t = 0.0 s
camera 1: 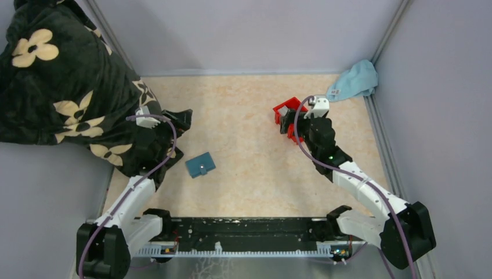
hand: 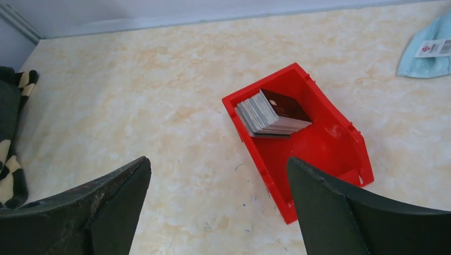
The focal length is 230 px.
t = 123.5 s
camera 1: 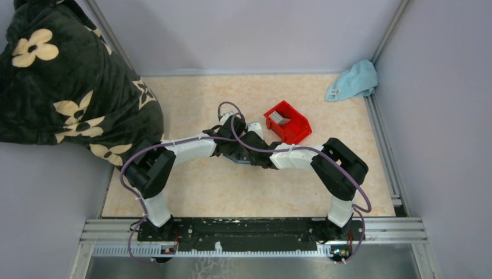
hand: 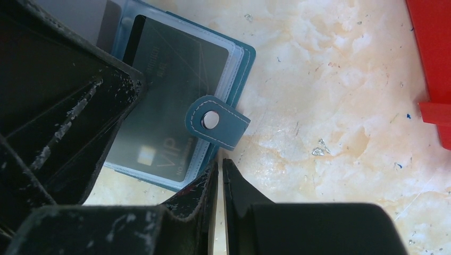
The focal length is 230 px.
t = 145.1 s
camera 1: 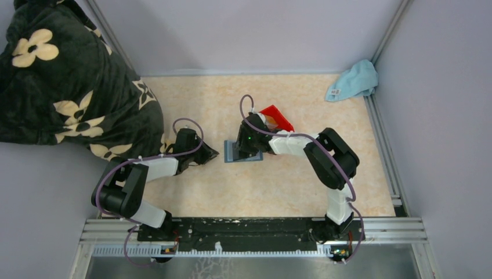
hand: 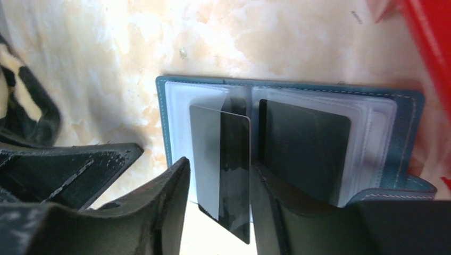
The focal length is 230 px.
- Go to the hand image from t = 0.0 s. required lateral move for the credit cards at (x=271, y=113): Right
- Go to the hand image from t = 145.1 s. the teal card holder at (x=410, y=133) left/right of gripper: Right
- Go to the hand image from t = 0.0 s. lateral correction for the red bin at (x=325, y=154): 14.8 cm to the right
